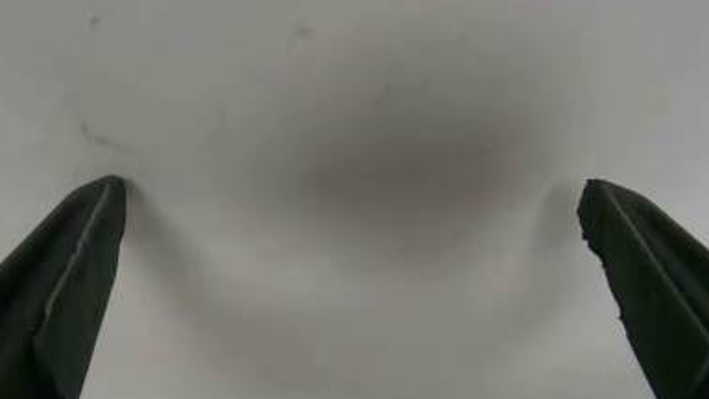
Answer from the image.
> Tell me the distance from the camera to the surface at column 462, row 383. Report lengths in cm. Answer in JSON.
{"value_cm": 25.8}
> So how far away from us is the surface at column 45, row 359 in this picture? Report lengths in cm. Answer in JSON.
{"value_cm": 8.8}
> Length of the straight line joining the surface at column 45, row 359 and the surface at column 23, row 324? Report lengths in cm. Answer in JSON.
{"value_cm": 0.6}
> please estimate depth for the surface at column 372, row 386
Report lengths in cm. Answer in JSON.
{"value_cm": 24.7}
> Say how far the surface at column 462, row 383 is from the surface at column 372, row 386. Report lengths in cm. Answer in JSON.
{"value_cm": 4.0}
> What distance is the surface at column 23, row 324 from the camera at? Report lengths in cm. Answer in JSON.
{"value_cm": 8.8}
